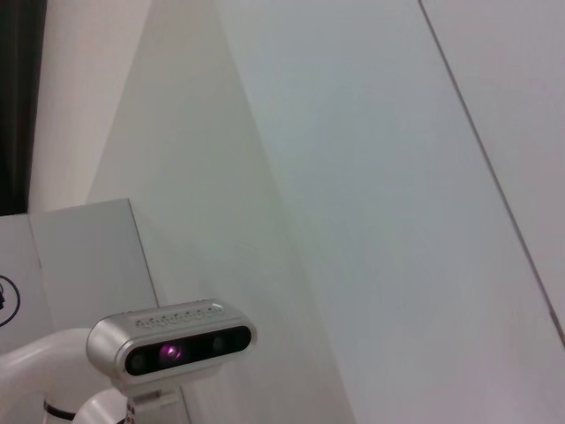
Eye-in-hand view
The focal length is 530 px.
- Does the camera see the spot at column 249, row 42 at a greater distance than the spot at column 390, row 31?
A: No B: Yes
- B: Yes
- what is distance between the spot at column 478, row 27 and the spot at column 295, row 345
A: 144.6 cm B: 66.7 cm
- B: 66.7 cm
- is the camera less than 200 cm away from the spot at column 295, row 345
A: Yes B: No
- A: Yes
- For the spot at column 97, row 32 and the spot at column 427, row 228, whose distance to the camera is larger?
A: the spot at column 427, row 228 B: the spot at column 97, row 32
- B: the spot at column 97, row 32
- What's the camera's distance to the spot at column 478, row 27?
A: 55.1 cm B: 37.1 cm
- A: 55.1 cm
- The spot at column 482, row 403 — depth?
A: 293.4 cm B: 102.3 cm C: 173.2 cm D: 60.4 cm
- D: 60.4 cm
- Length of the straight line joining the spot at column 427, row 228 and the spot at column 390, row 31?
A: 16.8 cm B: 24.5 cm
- B: 24.5 cm
